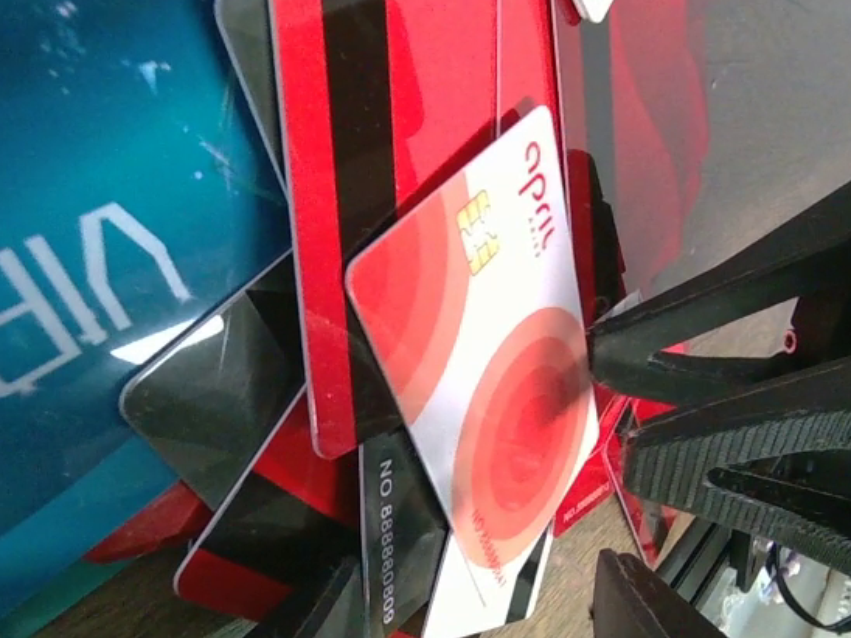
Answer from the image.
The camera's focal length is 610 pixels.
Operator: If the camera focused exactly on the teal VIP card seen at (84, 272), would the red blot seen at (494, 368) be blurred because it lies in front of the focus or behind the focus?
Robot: behind the focus
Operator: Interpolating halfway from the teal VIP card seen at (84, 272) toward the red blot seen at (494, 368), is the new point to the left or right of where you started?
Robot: right
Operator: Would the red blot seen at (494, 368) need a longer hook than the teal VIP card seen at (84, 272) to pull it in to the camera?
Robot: yes
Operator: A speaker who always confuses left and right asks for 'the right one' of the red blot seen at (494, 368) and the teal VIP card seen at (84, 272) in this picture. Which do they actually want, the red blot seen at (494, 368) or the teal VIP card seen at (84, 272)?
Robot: the teal VIP card
